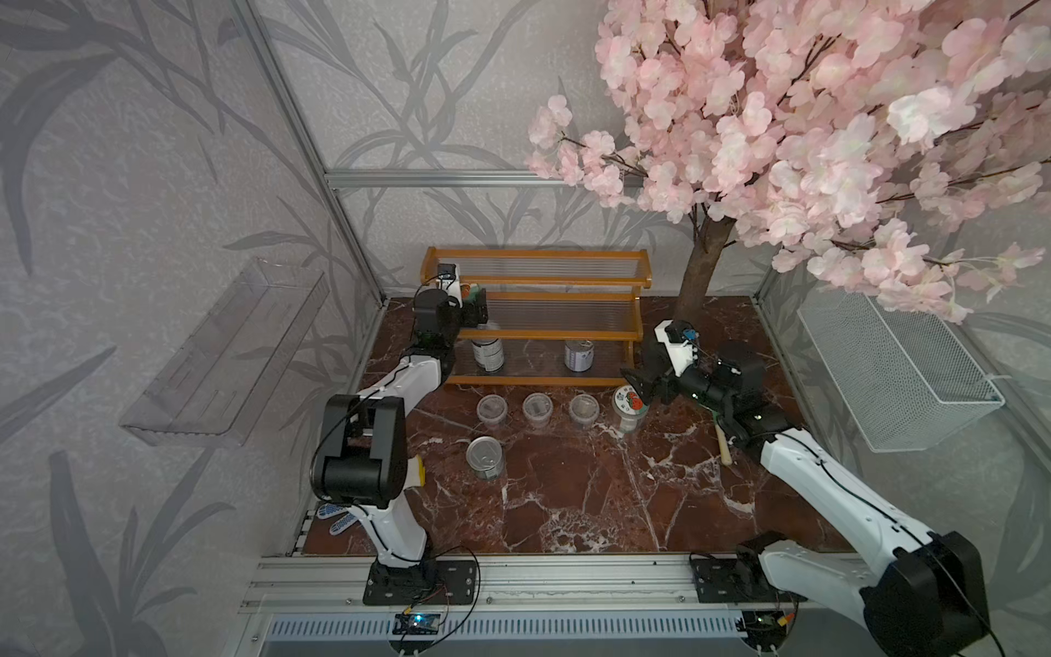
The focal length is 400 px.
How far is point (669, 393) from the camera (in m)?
0.696
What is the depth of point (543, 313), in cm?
119.9
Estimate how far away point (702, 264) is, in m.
0.828
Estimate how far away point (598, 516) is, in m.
0.830
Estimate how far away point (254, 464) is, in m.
0.769
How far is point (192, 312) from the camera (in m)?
0.641
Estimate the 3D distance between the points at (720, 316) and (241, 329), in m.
1.154
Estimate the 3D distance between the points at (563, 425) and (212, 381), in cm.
67.5
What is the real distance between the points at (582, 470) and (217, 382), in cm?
70.6
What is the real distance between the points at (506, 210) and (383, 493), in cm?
77.1
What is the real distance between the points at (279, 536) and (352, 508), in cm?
49.0
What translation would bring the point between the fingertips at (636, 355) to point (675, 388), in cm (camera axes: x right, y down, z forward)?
5.0, 5.2, -7.7
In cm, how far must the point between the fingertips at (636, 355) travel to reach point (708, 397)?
16.2
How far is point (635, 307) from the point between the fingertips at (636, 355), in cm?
21.9
